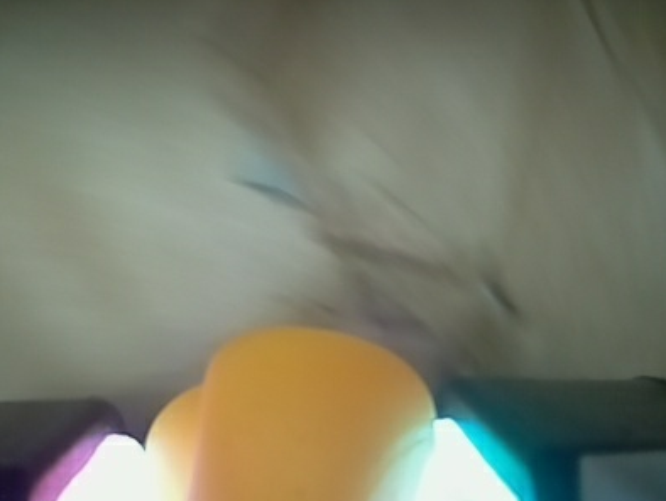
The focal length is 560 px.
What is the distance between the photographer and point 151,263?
0.090 m

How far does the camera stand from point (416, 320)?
0.093 metres

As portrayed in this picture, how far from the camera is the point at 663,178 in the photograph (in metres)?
0.096

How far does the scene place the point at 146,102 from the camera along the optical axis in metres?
0.091

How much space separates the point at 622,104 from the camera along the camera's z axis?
96 millimetres

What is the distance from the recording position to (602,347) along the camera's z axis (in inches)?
3.71

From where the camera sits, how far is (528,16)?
0.310 ft

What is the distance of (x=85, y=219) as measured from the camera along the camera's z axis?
8.9 cm

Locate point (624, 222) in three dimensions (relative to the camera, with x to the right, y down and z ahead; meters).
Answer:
(0.048, -0.005, 0.096)

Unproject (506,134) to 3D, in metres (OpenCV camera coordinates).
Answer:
(0.028, -0.019, 0.095)

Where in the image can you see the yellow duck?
(300, 467)

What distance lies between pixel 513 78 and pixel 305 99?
1.35 inches

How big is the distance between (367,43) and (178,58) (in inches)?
1.25

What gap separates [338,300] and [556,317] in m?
0.035
